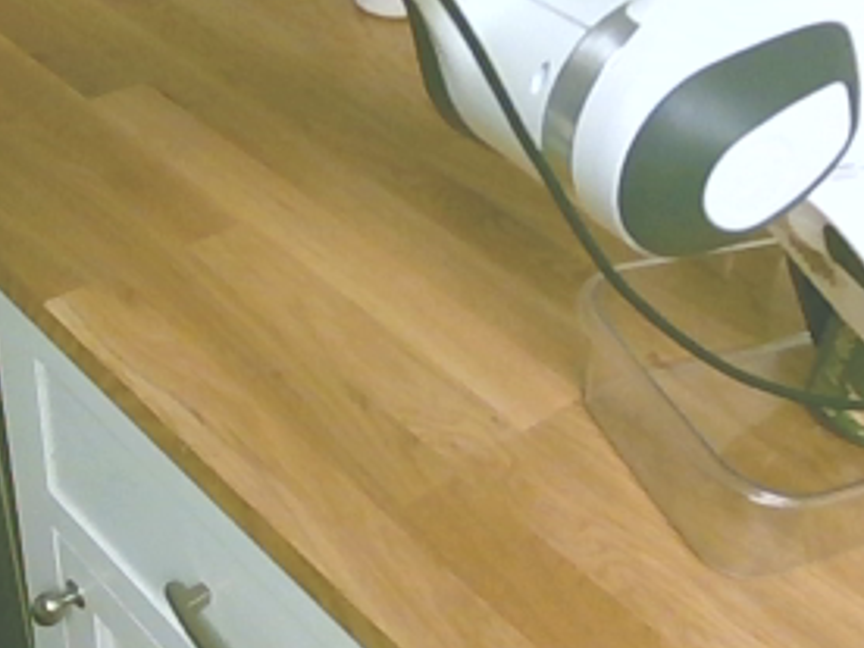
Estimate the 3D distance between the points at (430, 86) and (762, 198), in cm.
16.0
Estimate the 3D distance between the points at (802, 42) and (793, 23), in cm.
0.8
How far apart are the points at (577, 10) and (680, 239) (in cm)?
10.0
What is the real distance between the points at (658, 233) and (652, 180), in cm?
2.4
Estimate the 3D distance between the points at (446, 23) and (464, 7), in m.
0.01
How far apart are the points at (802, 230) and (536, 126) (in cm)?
14.2
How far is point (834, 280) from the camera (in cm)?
60.4
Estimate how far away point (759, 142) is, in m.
0.44
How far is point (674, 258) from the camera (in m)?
0.47
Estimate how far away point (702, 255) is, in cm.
46.8
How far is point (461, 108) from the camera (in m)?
0.53
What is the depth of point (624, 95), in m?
0.44
